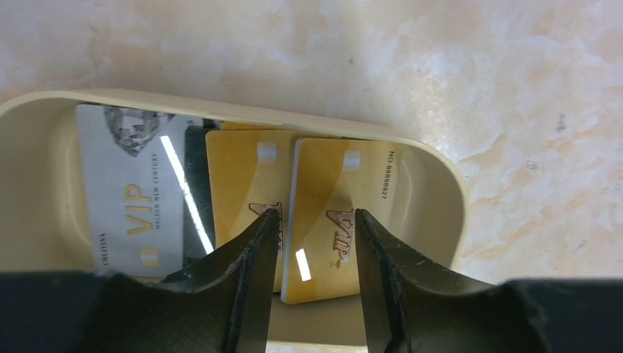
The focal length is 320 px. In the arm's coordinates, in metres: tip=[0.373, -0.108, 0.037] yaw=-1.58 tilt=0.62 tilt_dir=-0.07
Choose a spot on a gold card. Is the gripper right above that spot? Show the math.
Gold card: at (344, 176)
Where the gripper would land: (316, 217)
Error right in the picture: about 0.014 m
Error up in the picture: about 0.019 m
Picture right, in the arm's axes = (cos(yaw), sin(yaw)) = (cos(-1.58), sin(-1.58)) = (-0.009, -1.000)
Picture up, in the arm's axes = (-sin(yaw), cos(yaw)) = (1.000, -0.009)
Move = error right * picture right + error up * picture up = 0.014 * (-0.009, -1.000) + 0.019 * (1.000, -0.009) = (0.019, -0.014) m
Goal = tip + move = (0.373, -0.108) + (0.019, -0.014) = (0.392, -0.122) m
Distance to move = sqrt(0.019^2 + (-0.014)^2) = 0.024 m
Lined up (within 0.02 m)? 0.024 >= 0.02, so no
